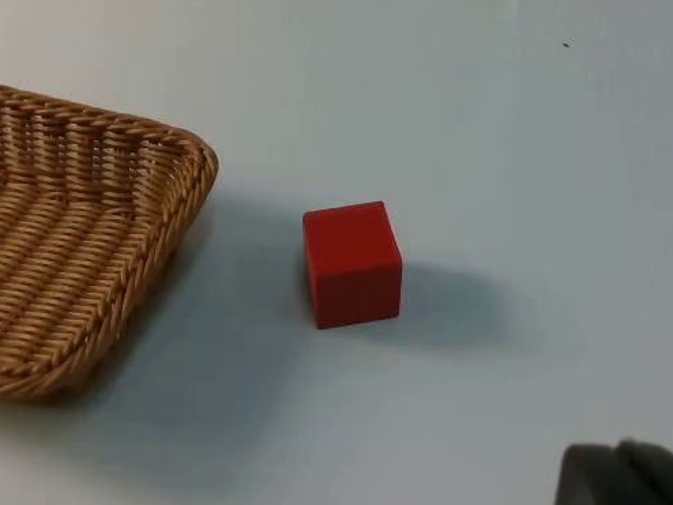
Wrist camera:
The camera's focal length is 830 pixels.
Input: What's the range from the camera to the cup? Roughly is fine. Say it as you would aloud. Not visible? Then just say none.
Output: none
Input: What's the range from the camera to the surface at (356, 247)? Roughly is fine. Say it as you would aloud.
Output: forty-seven centimetres
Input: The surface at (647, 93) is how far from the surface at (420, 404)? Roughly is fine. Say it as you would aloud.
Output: thirty-four centimetres
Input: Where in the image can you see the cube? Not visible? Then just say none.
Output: (353, 263)
